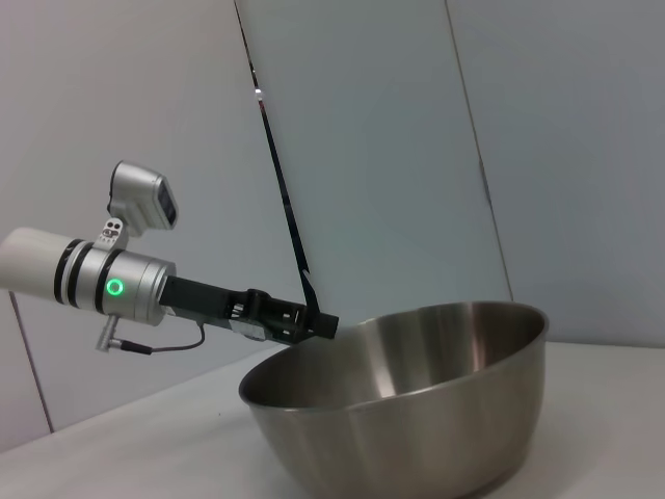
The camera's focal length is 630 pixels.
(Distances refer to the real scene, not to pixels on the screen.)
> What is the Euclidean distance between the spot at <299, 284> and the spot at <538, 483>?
Roughly 65.9 cm in a straight line.
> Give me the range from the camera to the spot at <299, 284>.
Its depth is about 102.3 cm.
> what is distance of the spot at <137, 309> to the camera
It's about 53.4 cm away.
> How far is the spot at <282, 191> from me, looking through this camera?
The depth is 101.8 cm.
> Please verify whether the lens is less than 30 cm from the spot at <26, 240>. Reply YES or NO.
NO
